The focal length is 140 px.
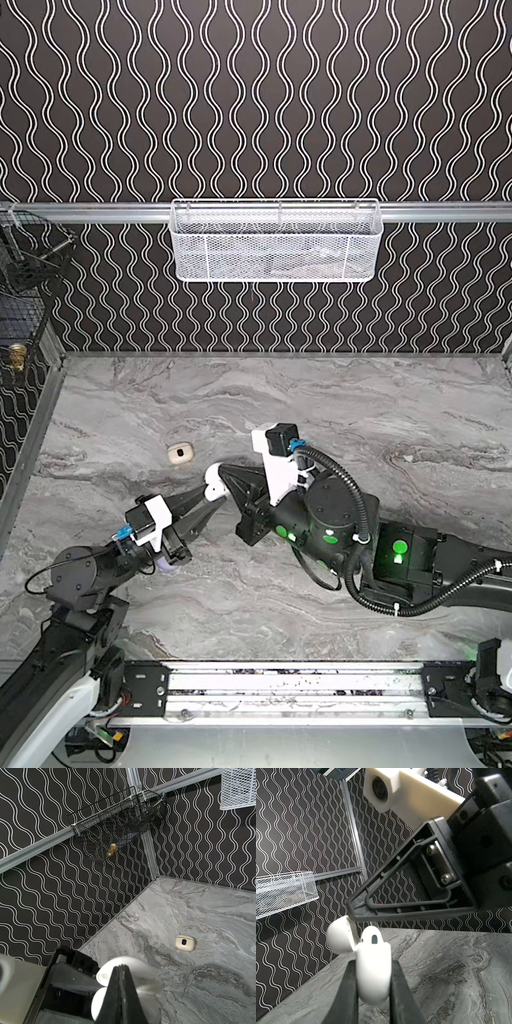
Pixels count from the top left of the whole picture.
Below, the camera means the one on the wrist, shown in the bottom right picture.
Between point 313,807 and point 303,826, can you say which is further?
point 313,807

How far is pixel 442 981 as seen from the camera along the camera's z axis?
469mm

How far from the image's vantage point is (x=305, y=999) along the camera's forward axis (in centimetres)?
50.5

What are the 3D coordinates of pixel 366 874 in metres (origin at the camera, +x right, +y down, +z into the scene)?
(-0.127, -0.145, 1.003)

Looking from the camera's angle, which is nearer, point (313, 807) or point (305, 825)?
point (305, 825)

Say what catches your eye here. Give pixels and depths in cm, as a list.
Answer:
- white charging case (373, 974): 7.3 cm

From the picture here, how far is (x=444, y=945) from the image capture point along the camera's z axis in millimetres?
640

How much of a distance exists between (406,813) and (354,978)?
131 mm

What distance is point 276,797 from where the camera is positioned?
23.00 inches

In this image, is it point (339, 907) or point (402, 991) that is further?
point (339, 907)

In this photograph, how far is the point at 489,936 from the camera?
63.1cm

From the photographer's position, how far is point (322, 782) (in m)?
0.791

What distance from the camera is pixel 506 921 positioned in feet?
2.186

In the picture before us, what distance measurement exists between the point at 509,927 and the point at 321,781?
46.80 inches

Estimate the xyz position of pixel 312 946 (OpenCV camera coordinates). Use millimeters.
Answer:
(-342, 224, 674)

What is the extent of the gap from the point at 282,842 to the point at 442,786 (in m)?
0.699

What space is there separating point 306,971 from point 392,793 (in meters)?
0.747

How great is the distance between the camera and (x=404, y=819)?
0.140 meters
